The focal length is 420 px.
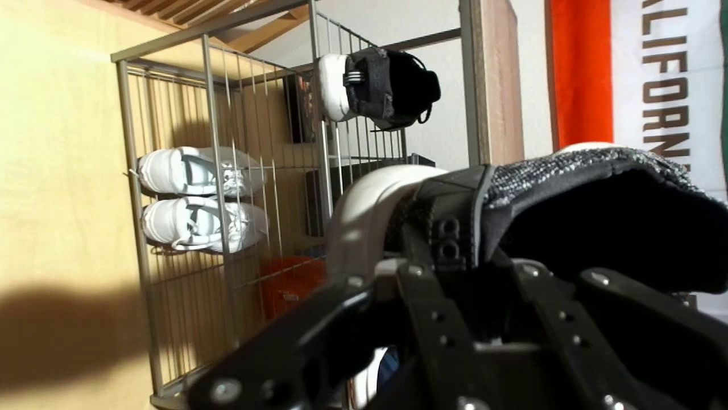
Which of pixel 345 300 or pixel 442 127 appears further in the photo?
pixel 442 127

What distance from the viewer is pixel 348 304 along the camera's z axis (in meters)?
0.109

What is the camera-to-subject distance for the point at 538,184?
0.516 feet

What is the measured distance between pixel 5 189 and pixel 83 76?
220 mm

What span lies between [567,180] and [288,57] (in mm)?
1389

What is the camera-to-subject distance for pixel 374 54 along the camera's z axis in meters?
0.503

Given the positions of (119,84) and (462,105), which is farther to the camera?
(462,105)

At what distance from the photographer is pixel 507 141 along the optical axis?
559mm

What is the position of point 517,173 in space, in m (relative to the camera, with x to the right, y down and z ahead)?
(0.058, -0.012, 0.160)

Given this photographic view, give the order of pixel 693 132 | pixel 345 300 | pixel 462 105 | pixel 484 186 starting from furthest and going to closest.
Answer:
pixel 462 105 → pixel 693 132 → pixel 484 186 → pixel 345 300

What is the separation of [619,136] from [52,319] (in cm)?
112.2

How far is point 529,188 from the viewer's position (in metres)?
0.155

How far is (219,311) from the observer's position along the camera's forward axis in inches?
36.28

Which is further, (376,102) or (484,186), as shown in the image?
(376,102)

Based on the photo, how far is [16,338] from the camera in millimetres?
602

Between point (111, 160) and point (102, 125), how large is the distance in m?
0.061

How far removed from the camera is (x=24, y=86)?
0.621 meters

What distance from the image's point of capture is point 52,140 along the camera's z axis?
2.135 feet

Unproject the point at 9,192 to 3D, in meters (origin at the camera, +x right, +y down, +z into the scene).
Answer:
(-0.512, -0.019, 0.600)

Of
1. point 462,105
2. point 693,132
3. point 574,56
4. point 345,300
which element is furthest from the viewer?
point 462,105

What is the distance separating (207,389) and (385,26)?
1259 millimetres

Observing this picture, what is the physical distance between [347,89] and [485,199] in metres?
0.391

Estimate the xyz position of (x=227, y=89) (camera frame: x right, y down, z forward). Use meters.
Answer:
(-0.313, -0.260, 0.938)
